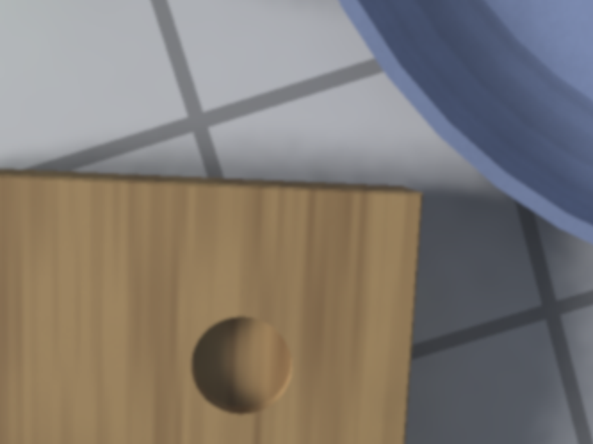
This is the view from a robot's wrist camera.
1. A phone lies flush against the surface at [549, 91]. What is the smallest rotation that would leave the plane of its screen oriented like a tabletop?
20 deg.
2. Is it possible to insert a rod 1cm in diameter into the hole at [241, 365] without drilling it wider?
Yes.
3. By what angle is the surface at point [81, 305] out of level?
0 deg.
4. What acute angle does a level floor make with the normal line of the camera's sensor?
84 deg.
